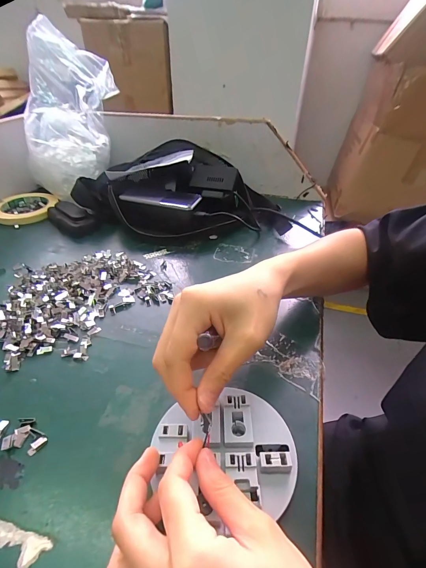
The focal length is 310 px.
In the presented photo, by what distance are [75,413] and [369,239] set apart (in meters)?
0.336

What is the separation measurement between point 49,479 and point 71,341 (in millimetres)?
131

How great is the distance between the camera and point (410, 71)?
41.58 inches

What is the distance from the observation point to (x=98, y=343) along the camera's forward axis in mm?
319

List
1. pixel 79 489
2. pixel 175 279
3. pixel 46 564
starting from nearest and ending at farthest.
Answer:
pixel 46 564
pixel 79 489
pixel 175 279

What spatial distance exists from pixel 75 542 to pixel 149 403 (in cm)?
9.8

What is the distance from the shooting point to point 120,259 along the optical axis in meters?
0.434

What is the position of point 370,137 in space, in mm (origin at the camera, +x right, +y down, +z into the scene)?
(624, -581, 1215)

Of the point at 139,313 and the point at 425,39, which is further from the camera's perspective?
the point at 425,39

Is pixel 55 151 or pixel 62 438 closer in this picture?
pixel 62 438

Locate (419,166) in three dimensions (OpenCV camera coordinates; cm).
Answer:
(79.1, -45.2, 117.9)

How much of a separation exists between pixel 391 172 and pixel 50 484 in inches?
55.27

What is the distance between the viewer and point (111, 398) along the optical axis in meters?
0.269

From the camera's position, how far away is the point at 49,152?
20.66 inches

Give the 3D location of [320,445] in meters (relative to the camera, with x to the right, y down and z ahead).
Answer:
(0.084, 0.126, 0.240)

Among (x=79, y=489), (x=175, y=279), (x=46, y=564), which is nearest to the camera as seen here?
(x=46, y=564)

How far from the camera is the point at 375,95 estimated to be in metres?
1.320

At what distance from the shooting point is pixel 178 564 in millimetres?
131

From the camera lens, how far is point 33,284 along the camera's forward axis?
1.233ft

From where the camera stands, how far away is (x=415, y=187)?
4.034 ft

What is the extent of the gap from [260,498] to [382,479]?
0.156 metres

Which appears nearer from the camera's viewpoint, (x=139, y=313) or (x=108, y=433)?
(x=108, y=433)

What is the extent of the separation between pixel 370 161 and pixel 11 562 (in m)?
1.426
